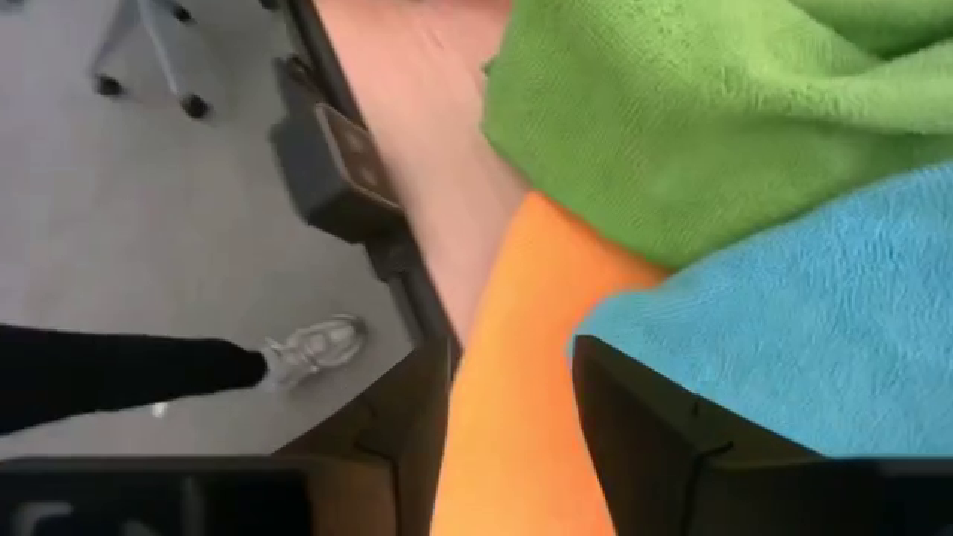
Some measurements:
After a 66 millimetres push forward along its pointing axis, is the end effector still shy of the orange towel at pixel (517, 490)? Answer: no
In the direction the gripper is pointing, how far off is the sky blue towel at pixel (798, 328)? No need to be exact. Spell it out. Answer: thirty-six millimetres
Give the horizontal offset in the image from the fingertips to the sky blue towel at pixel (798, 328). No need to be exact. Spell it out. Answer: right ninety millimetres
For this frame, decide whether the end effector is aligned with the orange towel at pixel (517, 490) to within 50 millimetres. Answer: no
